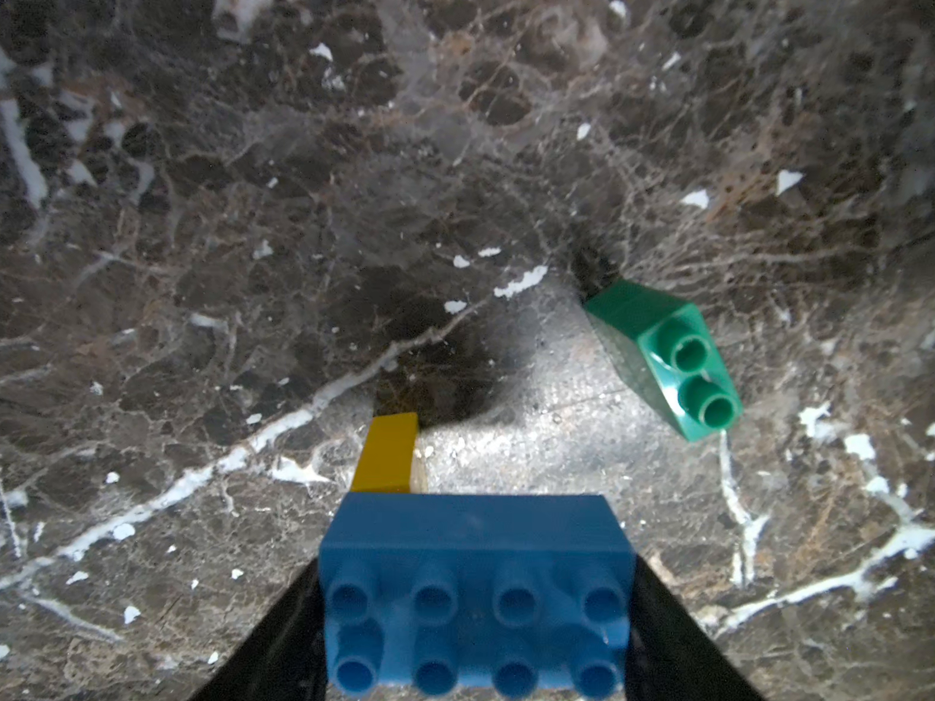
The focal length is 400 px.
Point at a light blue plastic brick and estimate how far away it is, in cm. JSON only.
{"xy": [477, 591], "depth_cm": 7.8}
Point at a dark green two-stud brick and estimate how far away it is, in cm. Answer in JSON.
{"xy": [651, 330], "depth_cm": 9.3}
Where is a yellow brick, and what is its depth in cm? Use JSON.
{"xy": [387, 472], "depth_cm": 10.7}
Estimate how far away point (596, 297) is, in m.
0.128
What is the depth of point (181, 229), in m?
0.118
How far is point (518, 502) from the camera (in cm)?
9.2
